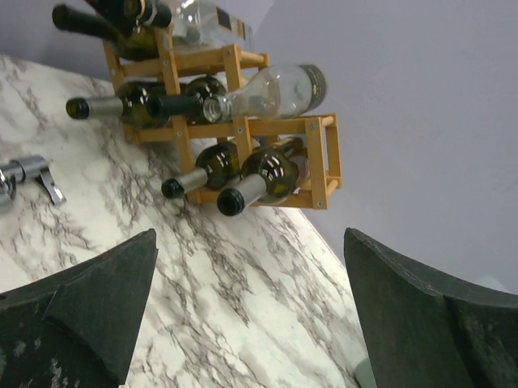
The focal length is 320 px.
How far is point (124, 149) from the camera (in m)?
0.525
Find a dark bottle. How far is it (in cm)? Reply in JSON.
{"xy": [139, 46], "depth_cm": 45.9}
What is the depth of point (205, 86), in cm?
46.2
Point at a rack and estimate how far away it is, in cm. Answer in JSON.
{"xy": [229, 60], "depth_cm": 42.6}
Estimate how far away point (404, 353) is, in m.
0.086
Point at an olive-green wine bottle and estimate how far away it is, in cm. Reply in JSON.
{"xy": [216, 169], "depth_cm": 48.4}
